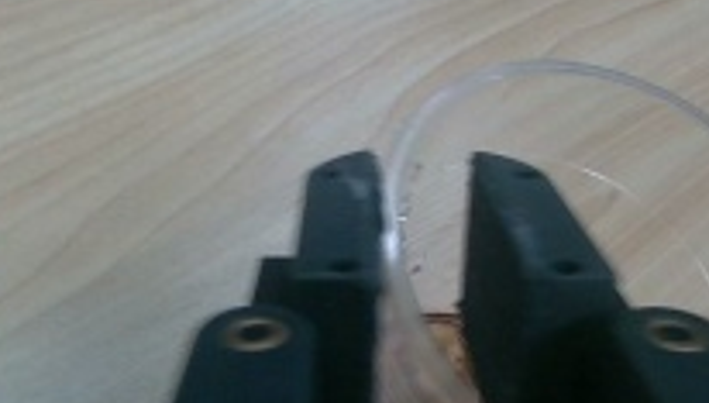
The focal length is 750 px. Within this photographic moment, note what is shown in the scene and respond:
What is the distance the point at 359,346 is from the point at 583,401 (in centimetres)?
2.5

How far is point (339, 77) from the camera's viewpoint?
0.785ft

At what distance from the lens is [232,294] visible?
0.193 m

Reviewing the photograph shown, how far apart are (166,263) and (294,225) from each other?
0.036 metres

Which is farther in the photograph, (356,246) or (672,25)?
(672,25)

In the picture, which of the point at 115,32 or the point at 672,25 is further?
the point at 672,25

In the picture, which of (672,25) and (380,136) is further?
(672,25)

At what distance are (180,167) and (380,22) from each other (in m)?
0.090

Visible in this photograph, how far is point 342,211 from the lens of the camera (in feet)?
0.310

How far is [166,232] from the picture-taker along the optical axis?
7.81 inches

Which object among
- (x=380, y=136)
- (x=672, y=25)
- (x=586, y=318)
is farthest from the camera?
(x=672, y=25)

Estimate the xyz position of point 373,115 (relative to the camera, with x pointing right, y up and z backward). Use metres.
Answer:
(0.006, 0.027, -0.233)

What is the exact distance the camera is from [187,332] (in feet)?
0.606

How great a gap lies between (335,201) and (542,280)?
30 mm

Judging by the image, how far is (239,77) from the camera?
23.2 centimetres

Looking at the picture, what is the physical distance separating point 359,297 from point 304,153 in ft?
0.472

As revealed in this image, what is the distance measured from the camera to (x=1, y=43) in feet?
0.727

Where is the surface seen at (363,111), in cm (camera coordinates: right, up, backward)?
(0.3, 2.8, -23.3)

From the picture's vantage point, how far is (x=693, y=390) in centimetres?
6.4

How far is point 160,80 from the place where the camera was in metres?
0.225

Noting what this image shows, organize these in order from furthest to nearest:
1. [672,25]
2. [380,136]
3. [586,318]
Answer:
1. [672,25]
2. [380,136]
3. [586,318]

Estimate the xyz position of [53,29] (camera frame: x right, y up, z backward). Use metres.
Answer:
(-0.093, 0.053, -0.228)

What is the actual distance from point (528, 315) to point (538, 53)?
0.200 meters
